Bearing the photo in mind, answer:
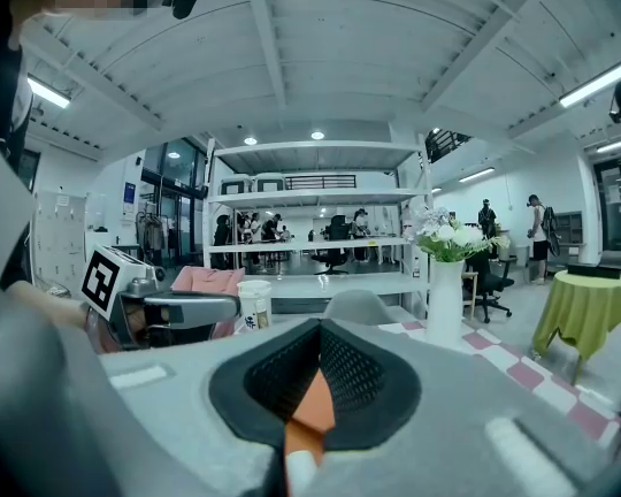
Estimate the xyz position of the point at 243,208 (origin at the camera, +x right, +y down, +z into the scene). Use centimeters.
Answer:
(-77.7, -44.6, 190.8)

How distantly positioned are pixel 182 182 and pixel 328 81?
5826 mm

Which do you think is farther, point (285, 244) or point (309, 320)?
point (285, 244)

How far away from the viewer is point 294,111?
1838 mm

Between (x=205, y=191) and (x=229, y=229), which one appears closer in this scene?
(x=205, y=191)

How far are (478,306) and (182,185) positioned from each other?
791.1 cm

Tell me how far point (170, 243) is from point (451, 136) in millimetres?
8414

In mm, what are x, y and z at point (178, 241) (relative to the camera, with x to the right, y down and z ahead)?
(-4349, -178, 5048)

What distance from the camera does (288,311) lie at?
194.8 centimetres

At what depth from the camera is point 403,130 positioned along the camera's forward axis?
69.52 inches

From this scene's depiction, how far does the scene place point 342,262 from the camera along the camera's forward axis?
2.86 metres

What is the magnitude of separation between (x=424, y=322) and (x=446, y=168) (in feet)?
17.44

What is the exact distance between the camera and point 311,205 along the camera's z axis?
1.90 meters

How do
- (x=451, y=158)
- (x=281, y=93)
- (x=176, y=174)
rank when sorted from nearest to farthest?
(x=281, y=93) → (x=451, y=158) → (x=176, y=174)

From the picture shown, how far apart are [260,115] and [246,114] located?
0.636 feet

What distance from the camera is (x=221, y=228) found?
7.497ft

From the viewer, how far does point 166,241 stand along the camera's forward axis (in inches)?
160.37

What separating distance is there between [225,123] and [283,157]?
1.24 m

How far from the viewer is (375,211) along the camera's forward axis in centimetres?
489.9

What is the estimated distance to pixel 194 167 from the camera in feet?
18.35

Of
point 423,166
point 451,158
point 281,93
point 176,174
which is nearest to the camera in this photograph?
point 423,166

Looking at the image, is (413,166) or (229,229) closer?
(413,166)

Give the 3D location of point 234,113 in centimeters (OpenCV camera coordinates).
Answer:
(-105.4, -176.9, 184.0)
